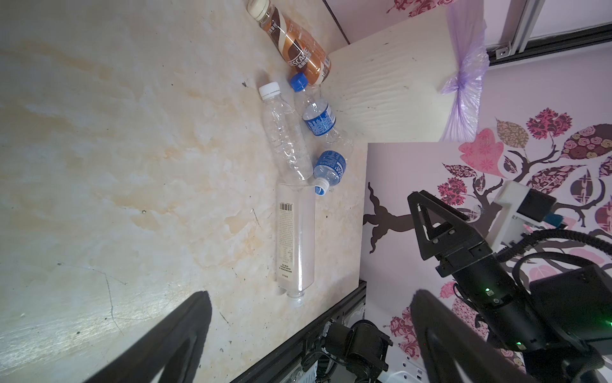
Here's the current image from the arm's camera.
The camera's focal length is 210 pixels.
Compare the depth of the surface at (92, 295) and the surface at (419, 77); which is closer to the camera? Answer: surface at (92, 295)
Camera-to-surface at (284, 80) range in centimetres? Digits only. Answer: 39.6
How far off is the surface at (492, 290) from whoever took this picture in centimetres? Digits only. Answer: 25.2
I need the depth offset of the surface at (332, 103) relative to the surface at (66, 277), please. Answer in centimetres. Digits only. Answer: 31.4
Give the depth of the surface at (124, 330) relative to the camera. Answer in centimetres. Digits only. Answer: 20.9
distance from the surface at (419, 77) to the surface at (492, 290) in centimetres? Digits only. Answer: 31.8
